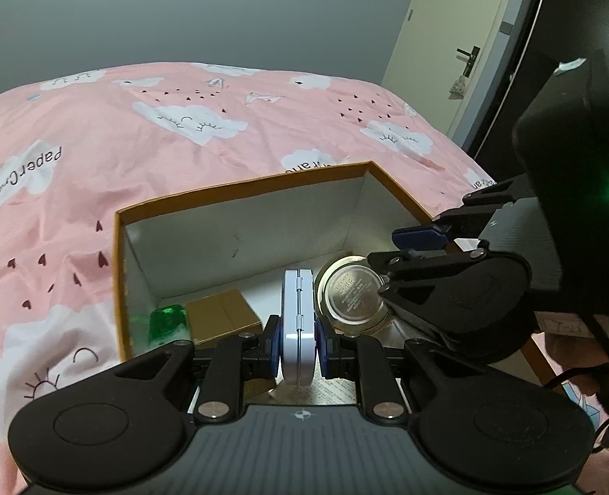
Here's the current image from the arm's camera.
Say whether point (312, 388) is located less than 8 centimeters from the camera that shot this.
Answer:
No
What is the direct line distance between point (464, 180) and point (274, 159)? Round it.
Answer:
51 centimeters
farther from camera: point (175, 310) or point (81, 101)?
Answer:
Point (81, 101)
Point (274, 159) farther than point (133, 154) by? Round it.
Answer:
15 centimeters
